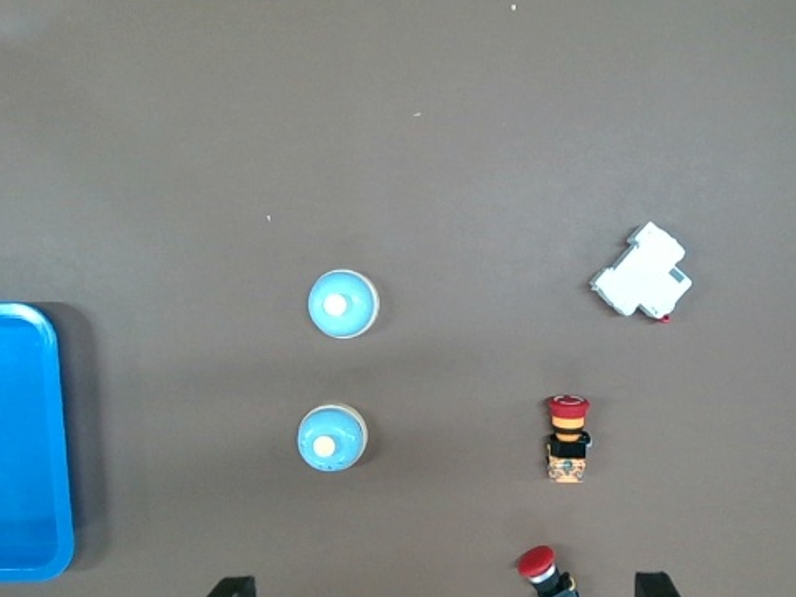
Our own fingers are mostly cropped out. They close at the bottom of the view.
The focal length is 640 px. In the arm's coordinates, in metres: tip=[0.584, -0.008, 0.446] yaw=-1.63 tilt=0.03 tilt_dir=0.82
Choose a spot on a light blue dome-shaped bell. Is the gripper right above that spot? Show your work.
Light blue dome-shaped bell: pixel (342, 300)
Spot straight below the gripper: (482, 368)
Error right in the picture ≈ -0.119 m
Error up in the picture ≈ 0.066 m
Picture right, in the arm's axes = (cos(yaw), sin(yaw)) = (cos(-1.63), sin(-1.63)) = (-0.059, -0.998)
Picture up, in the arm's axes = (-sin(yaw), cos(yaw)) = (0.998, -0.059)
Move = error right × picture right + error up × picture up = -0.119 × (-0.059, -0.998) + 0.066 × (0.998, -0.059) = (0.073, 0.115) m
Target = tip + move = (0.584, -0.008) + (0.073, 0.115) = (0.657, 0.107) m
Length of the move = √(0.073² + 0.115²) = 0.136 m
Lined up (within 0.02 m)? 0.136 ≥ 0.02, so no
